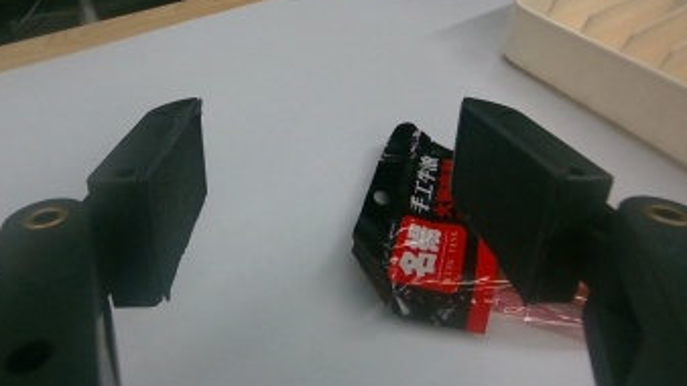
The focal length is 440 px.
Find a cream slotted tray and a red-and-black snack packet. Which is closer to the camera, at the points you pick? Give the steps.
Cream slotted tray: pixel (620, 17), depth ≈ 31.2 cm
Red-and-black snack packet: pixel (427, 263), depth ≈ 20.7 cm
Compare the depths: 20.7 < 31.2
Closer to the camera: red-and-black snack packet
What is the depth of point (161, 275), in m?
0.08
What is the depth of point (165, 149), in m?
0.08
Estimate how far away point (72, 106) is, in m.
0.30
